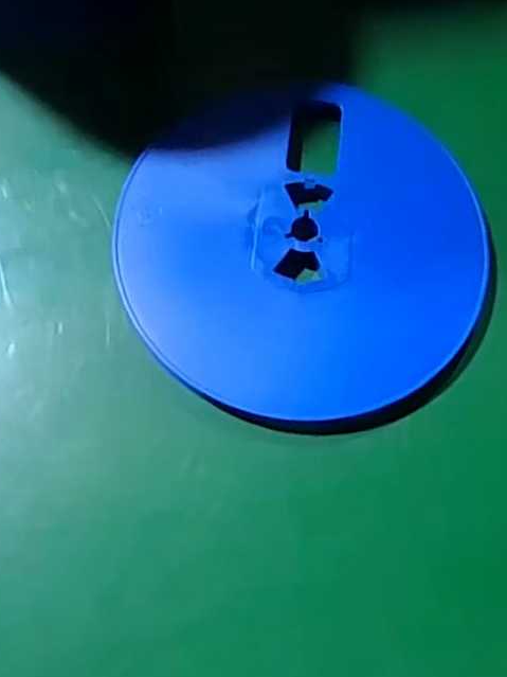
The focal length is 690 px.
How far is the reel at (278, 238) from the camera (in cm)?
32.7
